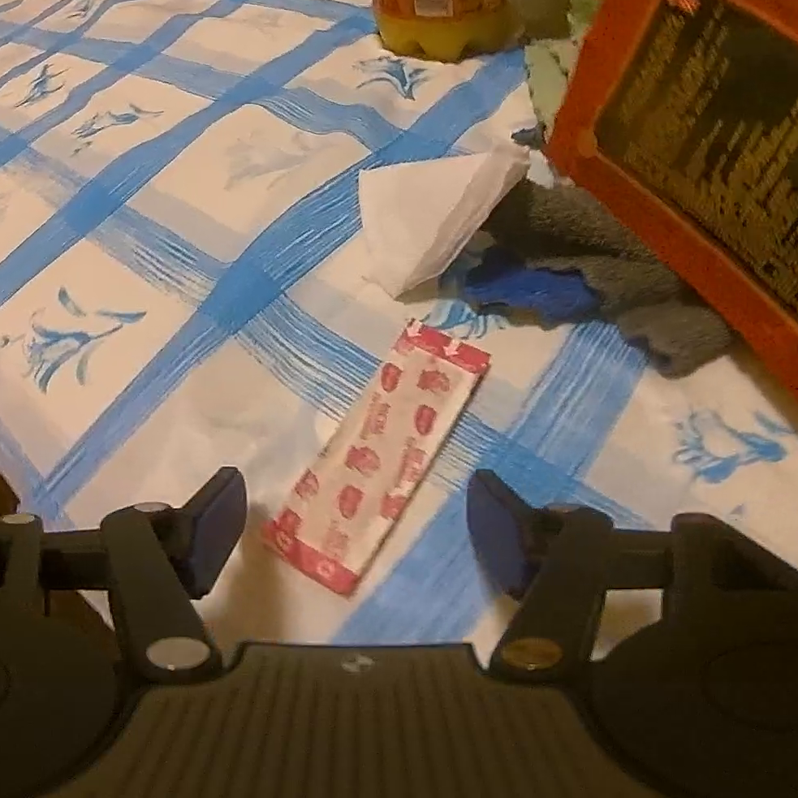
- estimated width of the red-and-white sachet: 31 mm.
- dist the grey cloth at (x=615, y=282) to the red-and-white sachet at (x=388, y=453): 96 mm.
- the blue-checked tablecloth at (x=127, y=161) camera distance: 292 mm.
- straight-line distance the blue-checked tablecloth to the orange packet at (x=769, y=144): 287 mm.
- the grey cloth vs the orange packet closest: The orange packet.
